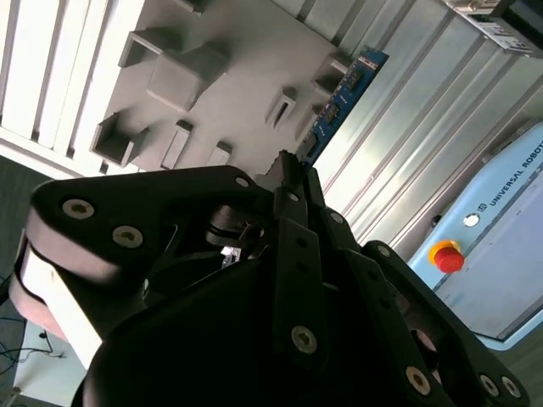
Can you tell how far the surface at 290,111 is from the camera? -> 32.3 centimetres
Can you tell if the surface at 384,15 is more than 50 centimetres away from the camera? Answer yes or no. -> no
The surface at 467,292 vs the surface at 439,126, which is nearer the lens? -> the surface at 439,126
Compute the depth of the surface at 86,156 in camera coordinates. -> 38.3 centimetres
what is distance of the surface at 78,189 to the camera -> 8.0 centimetres
Estimate how far from the lens the surface at 433,13 is. -> 30.4 centimetres
